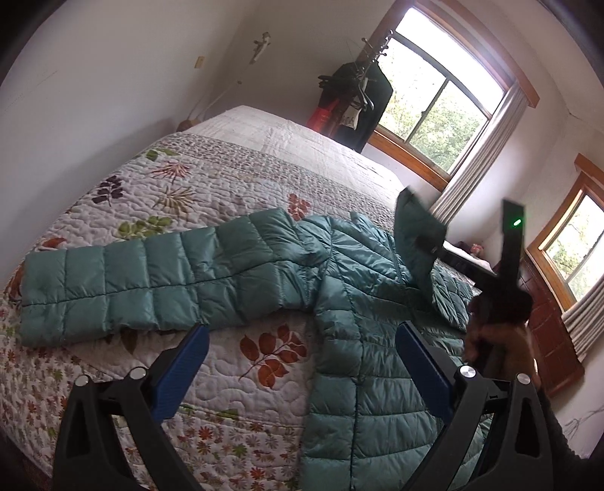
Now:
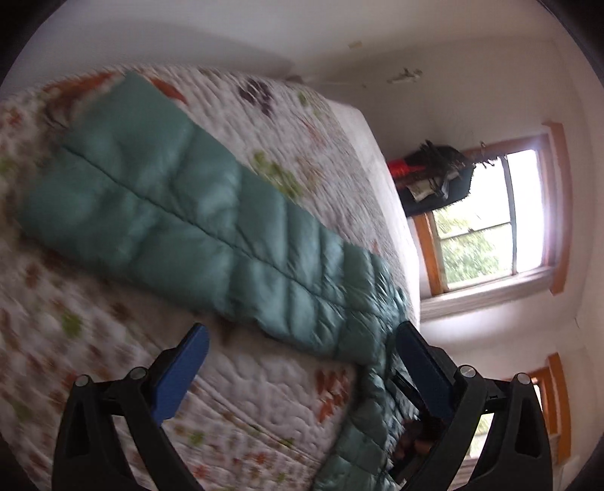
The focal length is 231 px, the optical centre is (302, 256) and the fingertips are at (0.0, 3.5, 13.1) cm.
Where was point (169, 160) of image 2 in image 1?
[60, 277]
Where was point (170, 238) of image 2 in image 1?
[74, 310]
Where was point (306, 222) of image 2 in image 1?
[164, 242]
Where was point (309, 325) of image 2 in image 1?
[192, 308]
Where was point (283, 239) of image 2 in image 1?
[143, 266]
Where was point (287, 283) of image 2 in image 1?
[154, 291]
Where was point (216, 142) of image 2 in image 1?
[81, 248]
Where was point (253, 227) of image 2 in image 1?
[117, 275]
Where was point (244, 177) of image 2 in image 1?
[104, 252]
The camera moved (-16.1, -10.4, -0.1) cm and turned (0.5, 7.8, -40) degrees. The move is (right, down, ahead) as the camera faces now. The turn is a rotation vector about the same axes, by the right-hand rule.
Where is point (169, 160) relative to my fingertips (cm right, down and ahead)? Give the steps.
In image 1: (60, 277)
Lens distortion: too large to triangulate
Depth by eye ≈ 11.5 cm
Right of the camera ≈ -8.1 cm
Down from the camera ≈ -5.8 cm
Offset = (right, down, depth) - fingertips = (-8.1, -5.8, 11.5) - (0.0, 3.5, 13.1) = (-8.1, -9.3, -1.6) cm
Between the fingers? no
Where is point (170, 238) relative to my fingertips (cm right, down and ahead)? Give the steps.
In image 1: (74, 310)
Lens distortion: too large to triangulate
Depth by eye ≈ 11.3 cm
Right of the camera ≈ -7.3 cm
Down from the camera ≈ -1.0 cm
Offset = (right, down, depth) - fingertips = (-7.3, -1.0, 11.3) - (0.0, 3.5, 13.1) = (-7.3, -4.5, -1.8) cm
Between the fingers? no
